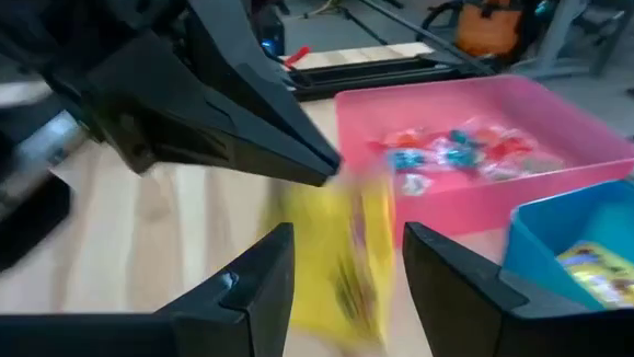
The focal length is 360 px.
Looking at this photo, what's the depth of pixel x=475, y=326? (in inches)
Depth: 2.7 in.
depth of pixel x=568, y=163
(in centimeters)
Approximately 39.5 cm.
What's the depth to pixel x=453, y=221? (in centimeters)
Its depth is about 31.0 cm.
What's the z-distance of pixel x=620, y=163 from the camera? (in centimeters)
About 30.9 cm.
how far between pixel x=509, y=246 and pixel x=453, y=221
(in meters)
Best guess: 0.055 m.
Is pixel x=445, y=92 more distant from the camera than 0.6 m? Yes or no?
no
